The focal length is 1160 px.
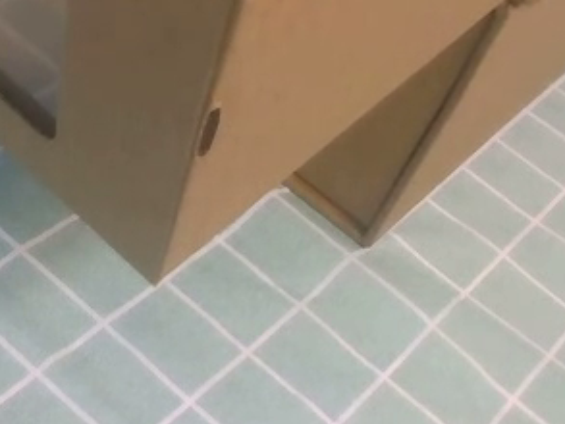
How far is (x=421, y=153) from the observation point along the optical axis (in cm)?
53.5

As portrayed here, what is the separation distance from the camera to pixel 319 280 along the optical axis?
54.7 centimetres

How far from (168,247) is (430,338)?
0.793 feet

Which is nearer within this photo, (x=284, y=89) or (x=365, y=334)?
(x=284, y=89)

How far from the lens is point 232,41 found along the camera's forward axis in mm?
261

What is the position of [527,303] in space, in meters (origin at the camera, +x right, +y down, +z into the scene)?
(0.123, 0.047, 0.594)

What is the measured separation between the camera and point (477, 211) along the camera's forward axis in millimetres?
631

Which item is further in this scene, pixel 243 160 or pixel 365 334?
pixel 365 334

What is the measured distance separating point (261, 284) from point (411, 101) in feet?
0.348

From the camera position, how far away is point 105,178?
335mm

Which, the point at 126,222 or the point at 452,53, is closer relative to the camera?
the point at 126,222

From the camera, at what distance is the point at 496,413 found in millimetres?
532

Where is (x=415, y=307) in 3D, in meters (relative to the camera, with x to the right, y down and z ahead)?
(0.064, 0.046, 0.560)

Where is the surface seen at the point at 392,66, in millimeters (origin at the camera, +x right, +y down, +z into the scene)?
(36, -48, 388)

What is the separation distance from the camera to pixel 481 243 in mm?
613

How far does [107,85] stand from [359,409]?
244 mm

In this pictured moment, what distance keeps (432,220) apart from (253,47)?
0.349 m

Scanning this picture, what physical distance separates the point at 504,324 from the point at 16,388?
0.825ft

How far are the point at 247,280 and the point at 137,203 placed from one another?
0.664ft

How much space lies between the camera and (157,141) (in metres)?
0.303

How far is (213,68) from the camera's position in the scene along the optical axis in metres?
0.269
